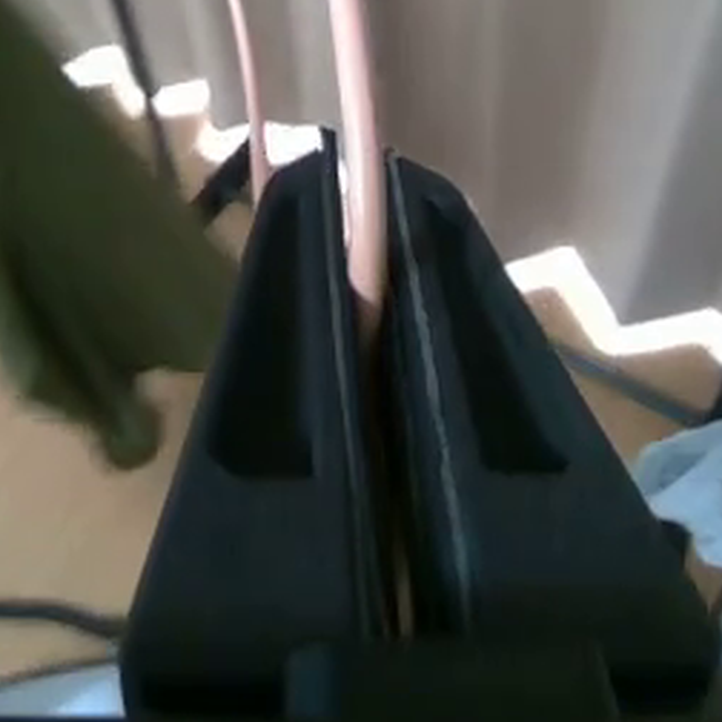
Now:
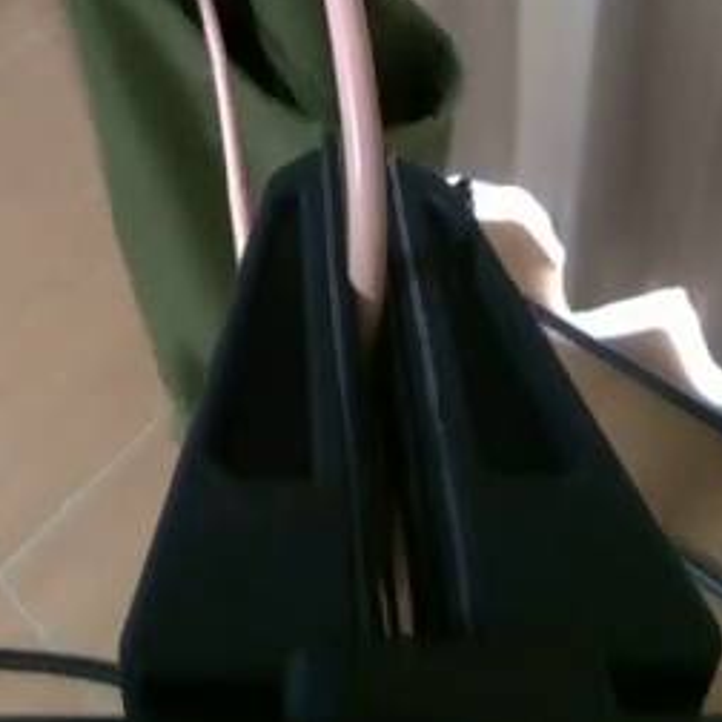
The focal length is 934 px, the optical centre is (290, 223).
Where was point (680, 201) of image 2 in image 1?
[436, 127]
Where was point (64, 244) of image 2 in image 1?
out of view
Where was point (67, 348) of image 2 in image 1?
out of view
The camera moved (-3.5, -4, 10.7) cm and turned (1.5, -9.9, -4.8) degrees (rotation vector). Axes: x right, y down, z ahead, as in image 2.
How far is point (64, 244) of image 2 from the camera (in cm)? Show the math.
In image 1: out of view, so can't triangulate
Depth ~ 138.3 cm
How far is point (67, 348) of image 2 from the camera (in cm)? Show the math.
In image 1: out of view, so can't triangulate
Depth ~ 127.5 cm
